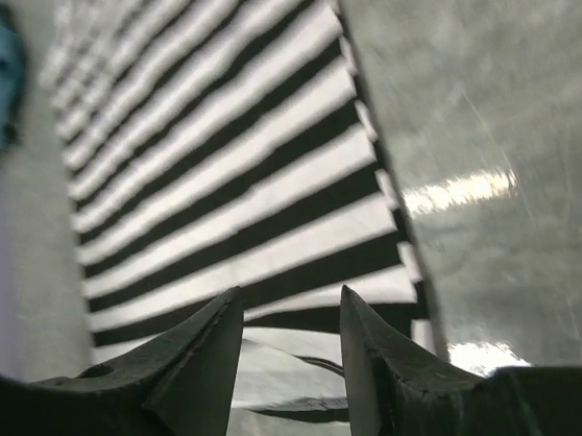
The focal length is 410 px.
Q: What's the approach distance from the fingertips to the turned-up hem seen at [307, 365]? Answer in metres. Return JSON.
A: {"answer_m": 0.025}
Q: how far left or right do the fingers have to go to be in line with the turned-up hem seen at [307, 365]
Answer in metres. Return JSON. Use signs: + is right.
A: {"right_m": 0.007}
